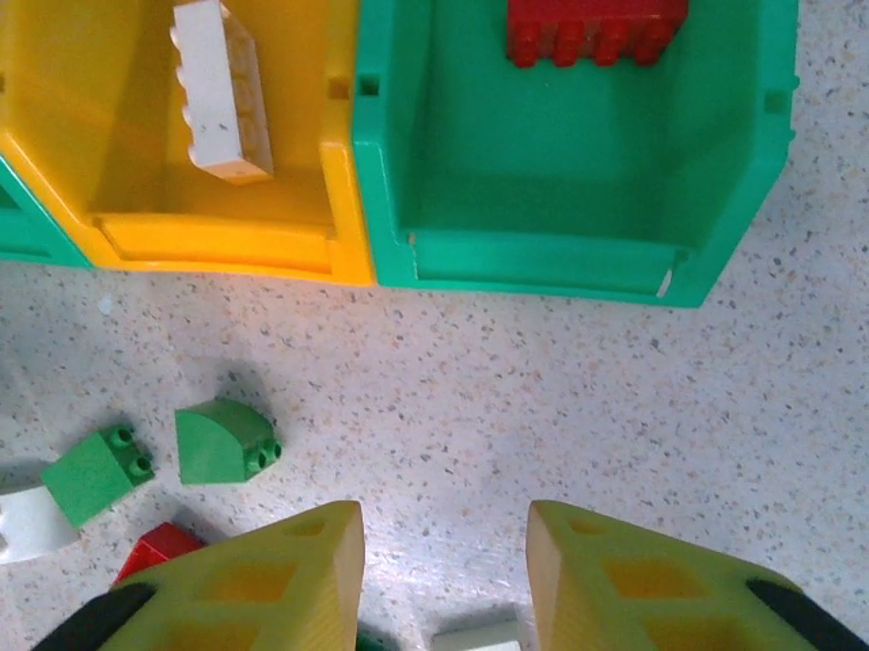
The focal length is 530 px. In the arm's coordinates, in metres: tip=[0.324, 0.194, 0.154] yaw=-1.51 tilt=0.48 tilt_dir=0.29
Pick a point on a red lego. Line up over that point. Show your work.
Red lego: pixel (565, 33)
Where the gripper would land: (481, 411)
Offset right in the image ≈ 0.034 m
Offset up in the image ≈ 0.145 m
Image right, in the arm's axes = (cos(yaw), sin(yaw)) = (cos(-1.51), sin(-1.51)) = (0.061, -0.998)
Image up, in the arm's axes = (-sin(yaw), cos(yaw)) = (0.998, 0.061)
Move = offset right × image right + offset up × image up = 0.034 × (0.061, -0.998) + 0.145 × (0.998, 0.061) = (0.147, -0.025) m
Target = tip + move = (0.324, 0.194) + (0.147, -0.025) = (0.471, 0.169) m
Length of the move = √(0.147² + (-0.025)²) = 0.149 m
Lined up already (within 0.02 m)? 0.149 ≥ 0.02, so no
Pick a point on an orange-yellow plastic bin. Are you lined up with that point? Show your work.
Orange-yellow plastic bin: pixel (95, 134)
Where the gripper would land: (481, 411)
Offset right in the image ≈ -0.144 m
Offset up in the image ≈ 0.112 m
Image right, in the arm's axes = (cos(yaw), sin(yaw)) = (cos(-1.51), sin(-1.51)) = (0.061, -0.998)
Image up, in the arm's axes = (-sin(yaw), cos(yaw)) = (0.998, 0.061)
Move = offset right × image right + offset up × image up = -0.144 × (0.061, -0.998) + 0.112 × (0.998, 0.061) = (0.103, 0.151) m
Target = tip + move = (0.324, 0.194) + (0.103, 0.151) = (0.427, 0.345) m
Length of the move = √(0.103² + 0.151²) = 0.183 m
Lined up (within 0.02 m)? 0.183 ≥ 0.02, so no
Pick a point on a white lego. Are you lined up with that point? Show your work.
White lego: pixel (219, 73)
Where the gripper would land: (481, 411)
Offset right in the image ≈ -0.099 m
Offset up in the image ≈ 0.136 m
Image right, in the arm's axes = (cos(yaw), sin(yaw)) = (cos(-1.51), sin(-1.51)) = (0.061, -0.998)
Image up, in the arm's axes = (-sin(yaw), cos(yaw)) = (0.998, 0.061)
Move = offset right × image right + offset up × image up = -0.099 × (0.061, -0.998) + 0.136 × (0.998, 0.061) = (0.130, 0.107) m
Target = tip + move = (0.324, 0.194) + (0.130, 0.107) = (0.454, 0.301) m
Length of the move = √(0.130² + 0.107²) = 0.168 m
Lined up (within 0.02 m)? 0.168 ≥ 0.02, so no
